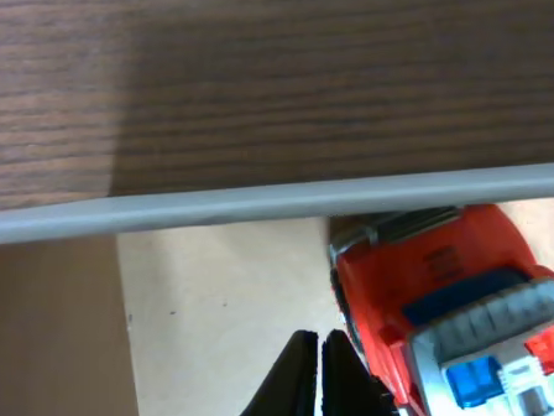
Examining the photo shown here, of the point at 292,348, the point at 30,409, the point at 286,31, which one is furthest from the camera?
the point at 286,31

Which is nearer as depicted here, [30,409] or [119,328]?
[30,409]

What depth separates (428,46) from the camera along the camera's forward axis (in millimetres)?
148

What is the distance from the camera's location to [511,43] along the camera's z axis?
14.6 centimetres

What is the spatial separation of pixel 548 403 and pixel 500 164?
0.307 ft

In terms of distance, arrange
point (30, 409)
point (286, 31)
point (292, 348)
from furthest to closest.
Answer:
point (286, 31) > point (30, 409) > point (292, 348)

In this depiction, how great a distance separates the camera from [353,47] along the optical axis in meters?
0.150

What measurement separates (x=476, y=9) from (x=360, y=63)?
49 mm

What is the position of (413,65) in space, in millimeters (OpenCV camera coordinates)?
(52, -55, 149)

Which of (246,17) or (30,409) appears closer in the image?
(30,409)

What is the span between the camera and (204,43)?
0.153 meters

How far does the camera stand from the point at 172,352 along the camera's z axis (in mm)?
163

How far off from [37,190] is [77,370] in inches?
2.81

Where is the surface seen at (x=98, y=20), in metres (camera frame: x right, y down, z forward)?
(-0.066, -0.070, 0.155)

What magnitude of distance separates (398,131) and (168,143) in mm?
88

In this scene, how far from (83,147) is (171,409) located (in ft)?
0.355

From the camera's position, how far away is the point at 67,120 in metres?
0.158

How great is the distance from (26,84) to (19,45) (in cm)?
1.4

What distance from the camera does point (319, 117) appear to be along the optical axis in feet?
0.500

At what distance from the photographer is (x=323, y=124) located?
0.153 metres

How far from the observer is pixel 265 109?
153 mm

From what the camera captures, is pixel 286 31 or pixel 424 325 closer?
pixel 424 325

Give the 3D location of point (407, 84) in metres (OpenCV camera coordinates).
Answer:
(0.050, -0.047, 0.150)
